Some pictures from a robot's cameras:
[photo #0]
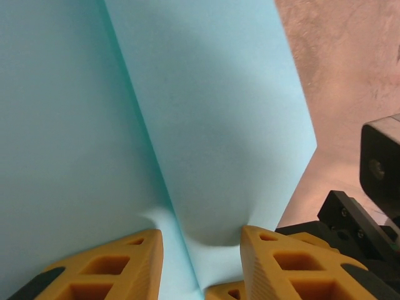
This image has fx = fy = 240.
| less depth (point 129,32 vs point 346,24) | point 129,32 |
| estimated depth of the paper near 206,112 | 8 centimetres |
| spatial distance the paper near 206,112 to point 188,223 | 4 centimetres |
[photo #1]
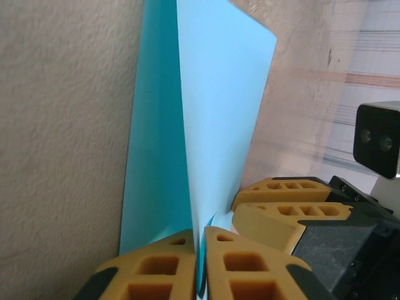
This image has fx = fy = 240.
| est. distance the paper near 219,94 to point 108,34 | 6 centimetres |
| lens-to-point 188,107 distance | 9 centimetres |
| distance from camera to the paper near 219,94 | 11 centimetres |
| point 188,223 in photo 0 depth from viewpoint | 9 centimetres |
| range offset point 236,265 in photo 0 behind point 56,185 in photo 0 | 5 centimetres |
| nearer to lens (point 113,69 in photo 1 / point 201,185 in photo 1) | point 113,69 in photo 1 |
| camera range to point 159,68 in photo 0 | 7 centimetres |
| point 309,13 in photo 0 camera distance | 13 centimetres |
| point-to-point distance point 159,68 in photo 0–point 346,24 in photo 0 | 16 centimetres |
